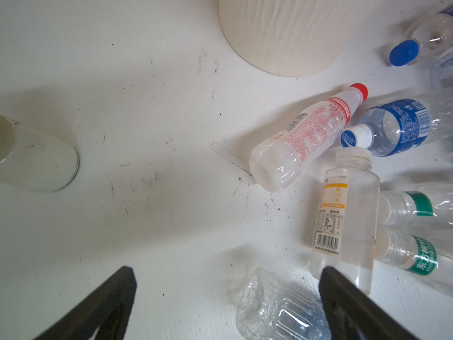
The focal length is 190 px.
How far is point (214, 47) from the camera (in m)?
0.297
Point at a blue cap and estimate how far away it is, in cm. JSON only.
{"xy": [405, 52], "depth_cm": 28.3}
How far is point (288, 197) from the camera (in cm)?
25.3
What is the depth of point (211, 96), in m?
0.277
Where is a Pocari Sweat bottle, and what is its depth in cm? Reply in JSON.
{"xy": [410, 122], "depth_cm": 22.1}
